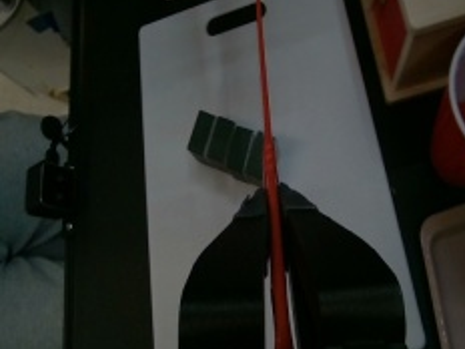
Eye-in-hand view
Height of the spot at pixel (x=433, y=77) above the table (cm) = 2.1
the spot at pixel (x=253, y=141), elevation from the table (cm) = 4.0
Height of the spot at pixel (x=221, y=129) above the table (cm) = 4.1
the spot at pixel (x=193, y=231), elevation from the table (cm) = 0.0
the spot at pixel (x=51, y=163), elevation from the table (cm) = 3.2
